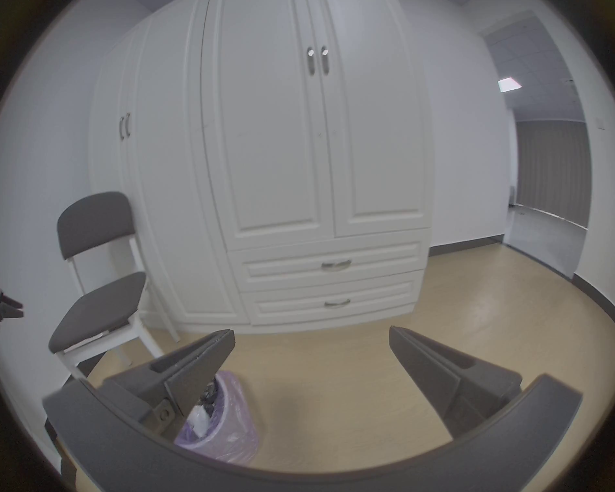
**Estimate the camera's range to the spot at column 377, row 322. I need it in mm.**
736 mm

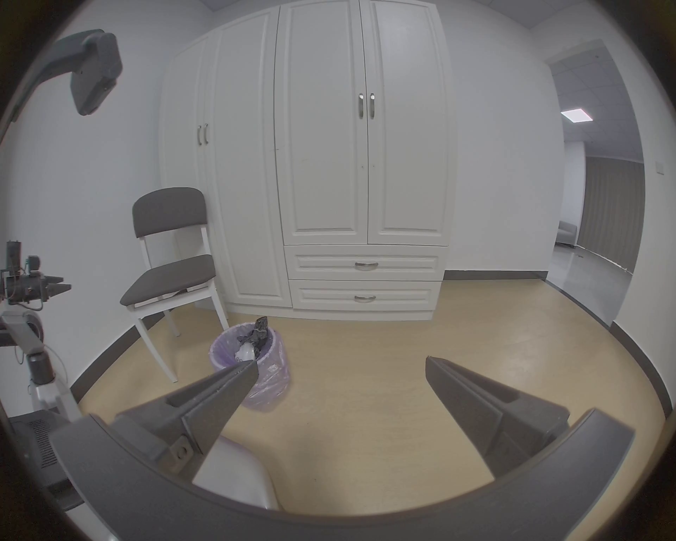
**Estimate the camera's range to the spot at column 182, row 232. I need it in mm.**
877 mm

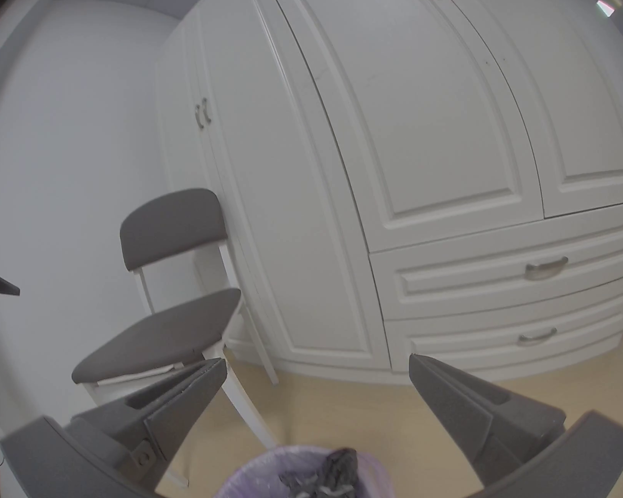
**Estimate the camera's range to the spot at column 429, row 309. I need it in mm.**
414 mm

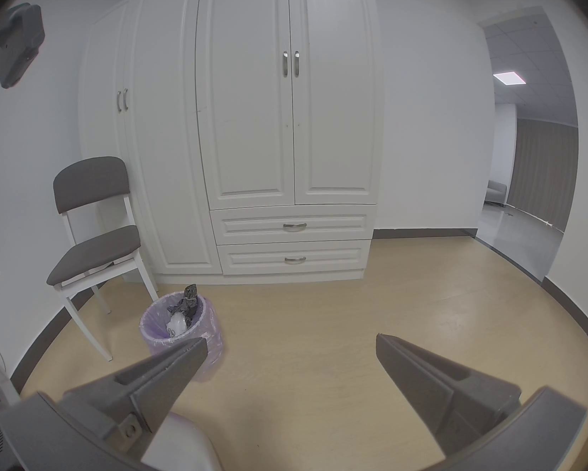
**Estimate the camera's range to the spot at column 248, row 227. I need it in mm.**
863 mm

